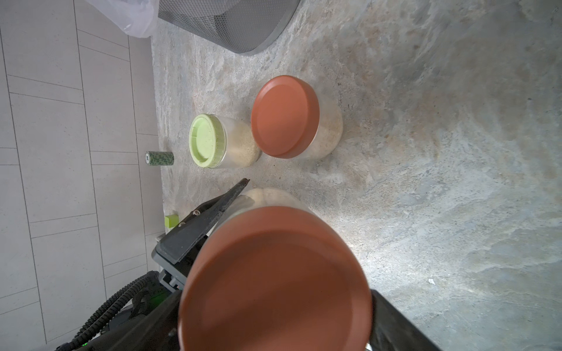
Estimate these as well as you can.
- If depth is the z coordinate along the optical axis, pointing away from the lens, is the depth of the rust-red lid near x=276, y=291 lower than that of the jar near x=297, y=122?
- yes
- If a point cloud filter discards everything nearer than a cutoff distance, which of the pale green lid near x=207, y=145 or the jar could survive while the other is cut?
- the pale green lid
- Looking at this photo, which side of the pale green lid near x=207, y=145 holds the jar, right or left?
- right
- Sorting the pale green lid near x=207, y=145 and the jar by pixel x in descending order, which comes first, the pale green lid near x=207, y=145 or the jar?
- the jar
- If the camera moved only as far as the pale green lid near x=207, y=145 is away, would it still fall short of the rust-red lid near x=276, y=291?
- no
